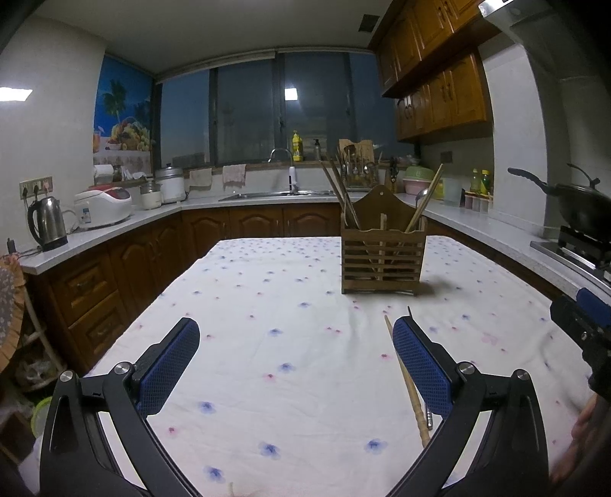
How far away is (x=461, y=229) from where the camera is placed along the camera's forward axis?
67.6 centimetres

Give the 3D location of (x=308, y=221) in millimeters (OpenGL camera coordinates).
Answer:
(90, 187, -1466)

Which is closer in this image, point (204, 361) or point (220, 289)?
point (204, 361)

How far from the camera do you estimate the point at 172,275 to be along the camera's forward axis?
1.386 metres

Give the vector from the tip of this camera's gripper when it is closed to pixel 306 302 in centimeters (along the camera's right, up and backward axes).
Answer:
(2.0, -4.9, -25.2)

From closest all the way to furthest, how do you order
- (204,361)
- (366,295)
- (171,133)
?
1. (204,361)
2. (366,295)
3. (171,133)

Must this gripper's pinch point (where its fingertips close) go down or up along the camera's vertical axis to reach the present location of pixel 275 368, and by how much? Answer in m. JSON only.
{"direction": "down", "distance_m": 0.097}

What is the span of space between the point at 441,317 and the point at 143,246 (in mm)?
1319

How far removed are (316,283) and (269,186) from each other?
162.7 centimetres

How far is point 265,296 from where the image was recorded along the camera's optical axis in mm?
405

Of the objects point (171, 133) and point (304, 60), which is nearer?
point (304, 60)

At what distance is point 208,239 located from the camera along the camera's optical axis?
60.55 inches

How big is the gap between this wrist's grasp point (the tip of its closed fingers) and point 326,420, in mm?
131

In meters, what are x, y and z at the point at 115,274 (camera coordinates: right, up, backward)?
(-0.835, -0.106, -0.864)

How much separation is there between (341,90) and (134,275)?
7.266 ft

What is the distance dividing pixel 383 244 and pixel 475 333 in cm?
20.8

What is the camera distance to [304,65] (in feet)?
5.758

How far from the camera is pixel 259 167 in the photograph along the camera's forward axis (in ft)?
6.235

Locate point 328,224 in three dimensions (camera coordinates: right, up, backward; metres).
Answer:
(0.212, 0.171, -1.463)

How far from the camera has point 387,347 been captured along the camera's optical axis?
0.263m

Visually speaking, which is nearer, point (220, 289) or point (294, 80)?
point (220, 289)

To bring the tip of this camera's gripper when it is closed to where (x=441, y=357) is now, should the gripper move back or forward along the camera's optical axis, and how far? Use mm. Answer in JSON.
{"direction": "back", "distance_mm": 63}

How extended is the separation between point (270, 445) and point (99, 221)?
127.0cm

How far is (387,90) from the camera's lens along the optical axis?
1.513m

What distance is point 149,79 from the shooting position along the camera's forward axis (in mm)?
1627

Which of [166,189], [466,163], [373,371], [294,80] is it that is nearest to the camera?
[373,371]

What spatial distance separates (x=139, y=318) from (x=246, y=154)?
1.992 metres
